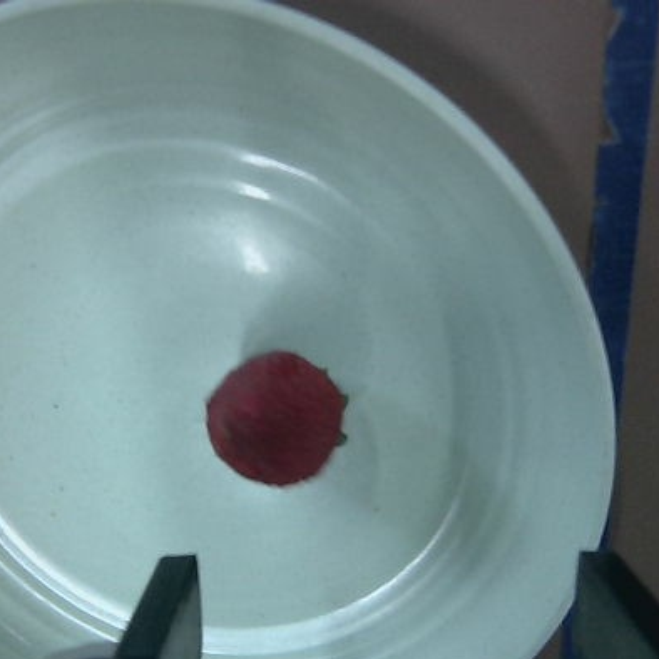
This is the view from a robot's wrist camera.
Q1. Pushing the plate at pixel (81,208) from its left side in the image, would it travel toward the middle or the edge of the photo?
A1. the middle

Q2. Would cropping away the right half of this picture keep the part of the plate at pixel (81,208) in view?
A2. yes

